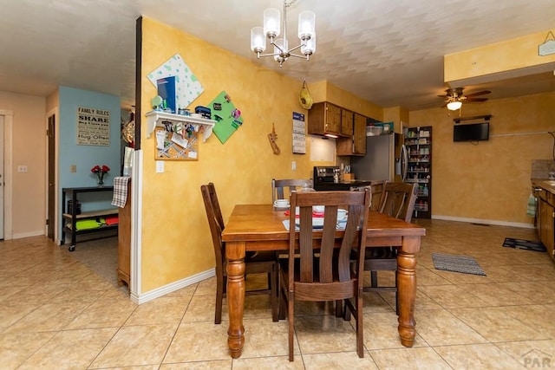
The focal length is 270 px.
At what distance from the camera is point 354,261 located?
6.70 feet

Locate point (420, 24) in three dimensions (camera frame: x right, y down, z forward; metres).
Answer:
(1.30, -1.46, 2.48)

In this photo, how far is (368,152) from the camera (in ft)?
17.6

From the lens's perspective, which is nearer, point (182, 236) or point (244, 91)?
point (182, 236)

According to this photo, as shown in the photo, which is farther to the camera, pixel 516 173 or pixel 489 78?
pixel 516 173

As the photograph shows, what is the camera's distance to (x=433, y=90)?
14.9 ft

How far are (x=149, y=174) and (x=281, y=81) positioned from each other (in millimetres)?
2186

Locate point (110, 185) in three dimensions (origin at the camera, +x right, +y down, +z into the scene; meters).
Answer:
(-2.82, 0.00, 4.60)

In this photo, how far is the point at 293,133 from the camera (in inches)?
155

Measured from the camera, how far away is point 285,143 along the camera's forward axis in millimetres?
3803

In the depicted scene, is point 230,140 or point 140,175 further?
point 230,140

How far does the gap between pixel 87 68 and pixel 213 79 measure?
1.80 metres

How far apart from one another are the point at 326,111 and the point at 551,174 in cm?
409

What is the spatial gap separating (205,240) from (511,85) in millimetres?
5264

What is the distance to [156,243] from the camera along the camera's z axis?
2.43m

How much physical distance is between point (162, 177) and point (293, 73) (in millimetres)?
2250

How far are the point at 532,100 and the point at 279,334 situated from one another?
615 cm

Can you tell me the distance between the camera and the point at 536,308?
7.02 feet

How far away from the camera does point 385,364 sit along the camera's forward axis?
1.54 m

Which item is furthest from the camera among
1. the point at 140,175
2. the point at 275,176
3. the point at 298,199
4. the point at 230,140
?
the point at 275,176

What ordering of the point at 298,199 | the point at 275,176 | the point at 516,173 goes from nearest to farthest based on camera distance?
the point at 298,199, the point at 275,176, the point at 516,173

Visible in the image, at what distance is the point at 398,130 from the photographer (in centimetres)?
581

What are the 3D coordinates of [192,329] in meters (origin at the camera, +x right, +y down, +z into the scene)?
(-0.59, 1.01, 1.90)
